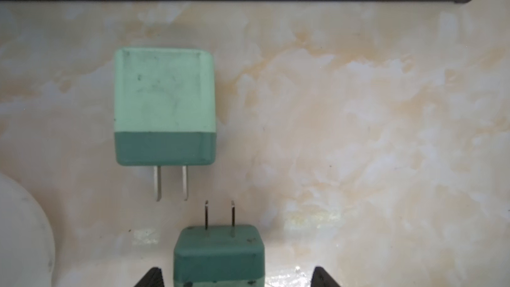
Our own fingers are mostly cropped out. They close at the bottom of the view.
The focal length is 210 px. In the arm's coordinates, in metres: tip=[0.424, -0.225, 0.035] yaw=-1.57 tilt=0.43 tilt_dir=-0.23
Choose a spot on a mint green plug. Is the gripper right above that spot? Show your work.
Mint green plug: pixel (218, 286)
Going straight down, the gripper lands at: (239, 281)
Gap right in the image: about -0.009 m
Gap up in the image: about -0.001 m
Image right, in the arm's axes = (cos(yaw), sin(yaw)) = (cos(-1.57), sin(-1.57)) = (0.001, -1.000)
Image up, in the arm's axes = (-sin(yaw), cos(yaw)) = (1.000, 0.001)
Move = gap right * image right + gap up * image up = -0.009 * (0.001, -1.000) + (-0.001) * (1.000, 0.001) = (-0.001, 0.009) m
New position = tip + move = (0.424, -0.225) + (-0.001, 0.009) = (0.423, -0.216) m
Length of the move = sqrt((-0.001)^2 + 0.009^2) = 0.009 m
Lined up (within 0.02 m)? 0.009 < 0.02, so yes
